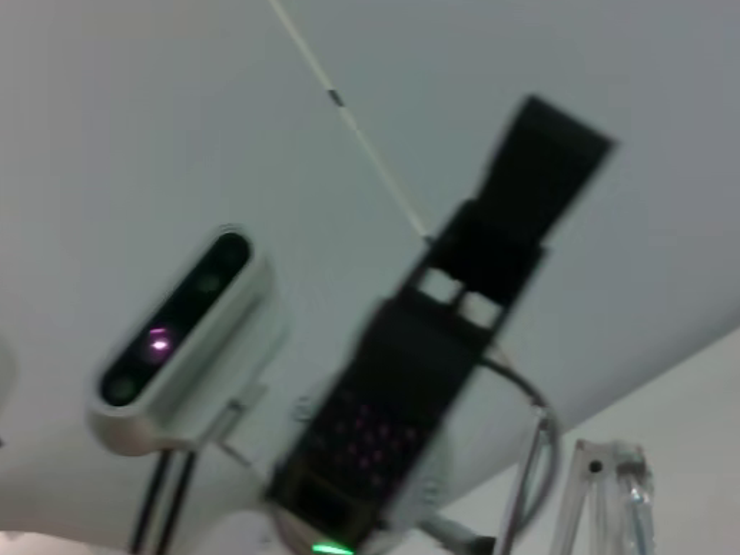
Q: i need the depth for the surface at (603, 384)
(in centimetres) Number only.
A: 74.0
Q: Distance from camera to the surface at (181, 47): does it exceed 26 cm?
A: Yes
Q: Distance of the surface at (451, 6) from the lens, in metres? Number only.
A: 0.638
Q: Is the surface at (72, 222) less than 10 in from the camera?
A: No
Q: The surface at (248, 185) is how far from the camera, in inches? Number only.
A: 26.2
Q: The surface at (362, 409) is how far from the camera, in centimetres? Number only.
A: 32.0
